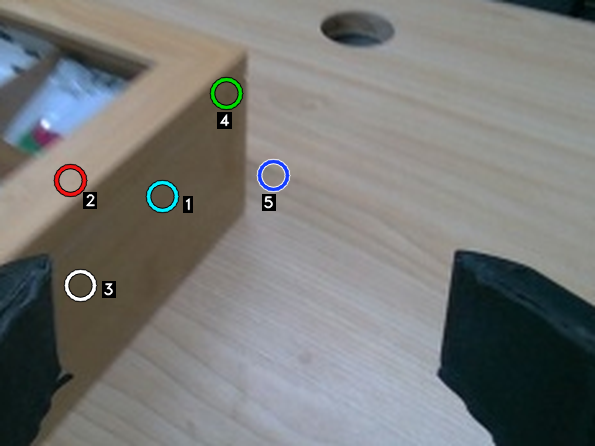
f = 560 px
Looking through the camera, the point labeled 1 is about 198 millimeters away.
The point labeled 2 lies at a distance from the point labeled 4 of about 77 millimeters.
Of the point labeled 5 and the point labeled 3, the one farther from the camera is the point labeled 5.
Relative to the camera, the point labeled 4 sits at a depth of 212 millimeters.
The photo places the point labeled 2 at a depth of 158 millimeters.
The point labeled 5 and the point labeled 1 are 103 millimeters apart.
